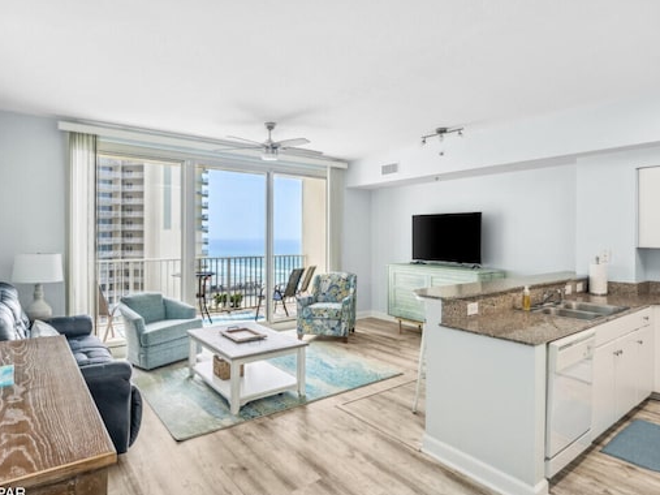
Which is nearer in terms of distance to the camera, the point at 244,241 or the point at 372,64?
the point at 372,64

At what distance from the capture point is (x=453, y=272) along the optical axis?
211 inches

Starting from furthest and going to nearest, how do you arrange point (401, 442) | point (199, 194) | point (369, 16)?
point (199, 194), point (401, 442), point (369, 16)

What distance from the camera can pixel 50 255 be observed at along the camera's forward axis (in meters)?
3.97

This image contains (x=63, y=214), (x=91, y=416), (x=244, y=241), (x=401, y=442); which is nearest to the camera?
(x=91, y=416)

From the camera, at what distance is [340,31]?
2467mm

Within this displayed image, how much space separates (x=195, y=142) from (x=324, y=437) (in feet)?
12.5

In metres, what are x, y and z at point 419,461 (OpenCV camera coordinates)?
(0.56, 1.32, 2.58)

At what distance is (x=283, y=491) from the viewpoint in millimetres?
2324

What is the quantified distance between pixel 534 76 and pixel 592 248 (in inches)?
74.9

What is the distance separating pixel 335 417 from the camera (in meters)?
3.24

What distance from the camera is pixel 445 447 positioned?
2552mm

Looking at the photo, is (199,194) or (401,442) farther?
(199,194)

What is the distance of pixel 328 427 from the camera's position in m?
3.07

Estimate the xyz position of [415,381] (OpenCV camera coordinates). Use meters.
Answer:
(0.83, 1.27, 3.99)

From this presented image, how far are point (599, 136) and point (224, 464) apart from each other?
4.03m

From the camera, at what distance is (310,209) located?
787 centimetres

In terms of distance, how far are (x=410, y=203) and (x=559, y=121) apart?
8.91 feet

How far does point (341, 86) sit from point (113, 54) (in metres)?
1.63

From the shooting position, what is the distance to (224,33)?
8.24 ft

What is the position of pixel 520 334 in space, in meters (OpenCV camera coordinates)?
(1.07, 0.48, 2.30)

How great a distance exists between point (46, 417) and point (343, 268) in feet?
18.2
